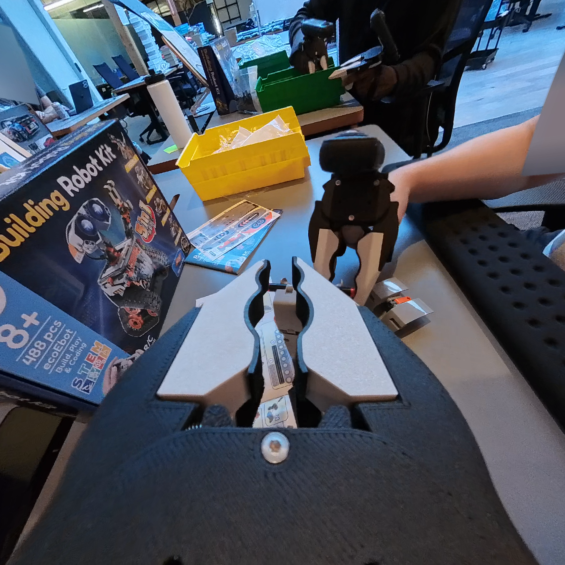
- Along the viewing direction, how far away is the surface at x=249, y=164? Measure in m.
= 0.536
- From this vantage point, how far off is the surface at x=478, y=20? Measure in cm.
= 83.6
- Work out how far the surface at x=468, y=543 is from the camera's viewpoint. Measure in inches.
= 1.5
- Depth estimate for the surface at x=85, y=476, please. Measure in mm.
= 49
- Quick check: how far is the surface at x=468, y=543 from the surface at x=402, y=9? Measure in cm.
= 120.7
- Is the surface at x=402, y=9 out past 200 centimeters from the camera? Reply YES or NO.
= NO
